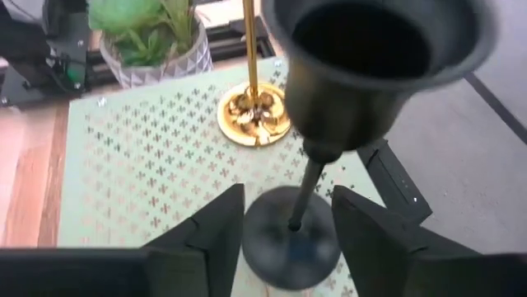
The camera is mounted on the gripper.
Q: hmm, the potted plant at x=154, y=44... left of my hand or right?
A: Left, that's it.
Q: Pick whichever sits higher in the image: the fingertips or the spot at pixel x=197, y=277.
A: The fingertips are higher in the image.
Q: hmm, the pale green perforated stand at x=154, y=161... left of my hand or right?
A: Left, that's it.
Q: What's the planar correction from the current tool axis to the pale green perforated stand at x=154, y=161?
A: It's 3.9 inches to the left and 1.1 inches down in the gripper's frame.
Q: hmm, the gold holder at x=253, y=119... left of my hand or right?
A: Left, that's it.
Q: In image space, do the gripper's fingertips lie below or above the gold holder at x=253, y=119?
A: The gripper's fingertips appear below the gold holder at x=253, y=119 in the photo.
